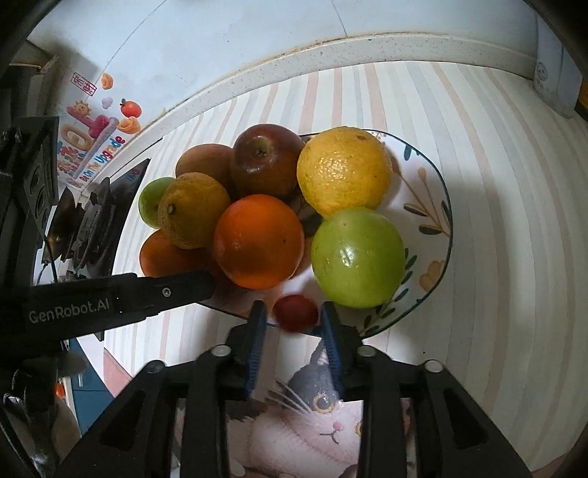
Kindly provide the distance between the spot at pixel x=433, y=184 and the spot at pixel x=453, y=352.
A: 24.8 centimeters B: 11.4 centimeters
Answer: B
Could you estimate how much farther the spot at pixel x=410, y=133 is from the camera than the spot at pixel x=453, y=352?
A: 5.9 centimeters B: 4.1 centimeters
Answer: A
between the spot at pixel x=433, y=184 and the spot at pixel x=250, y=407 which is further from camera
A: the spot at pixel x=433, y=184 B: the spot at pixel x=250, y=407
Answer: B
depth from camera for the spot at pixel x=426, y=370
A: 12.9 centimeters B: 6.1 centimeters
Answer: B
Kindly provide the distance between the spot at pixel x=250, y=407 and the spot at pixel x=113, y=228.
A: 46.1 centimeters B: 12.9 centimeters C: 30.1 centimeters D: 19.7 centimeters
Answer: A
